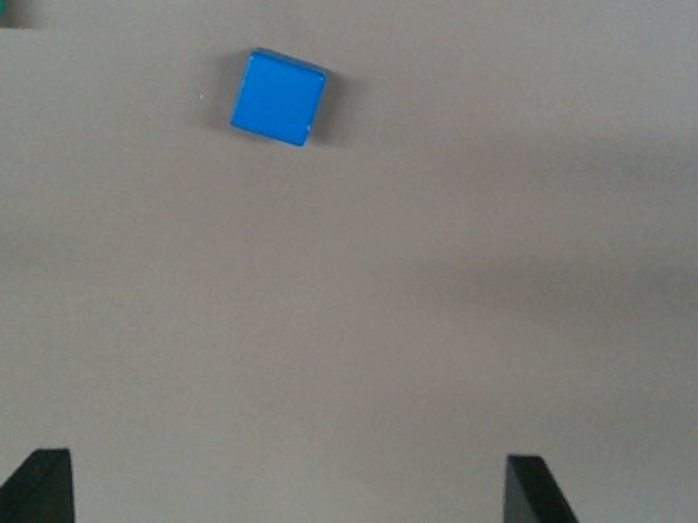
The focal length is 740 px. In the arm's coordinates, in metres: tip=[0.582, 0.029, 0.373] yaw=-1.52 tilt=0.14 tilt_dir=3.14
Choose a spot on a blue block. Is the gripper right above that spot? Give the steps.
Blue block: at (284, 86)
Going straight down, the gripper lands at: (328, 154)
Error right in the image ≈ -0.026 m
Error up in the image ≈ 0.052 m
Image right, in the arm's axes = (cos(yaw), sin(yaw)) = (cos(-1.52), sin(-1.52)) = (0.051, -0.999)
Image up, in the arm's axes = (-sin(yaw), cos(yaw)) = (0.999, 0.051)
Move = error right × image right + error up × image up = -0.026 × (0.051, -0.999) + 0.052 × (0.999, 0.051) = (0.051, 0.029) m
Goal = tip + move = (0.582, 0.029) + (0.051, 0.029) = (0.633, 0.058) m
Distance to move = √(0.051² + 0.029²) = 0.059 m
Lined up (within 0.02 m)? 0.059 ≥ 0.02, so no
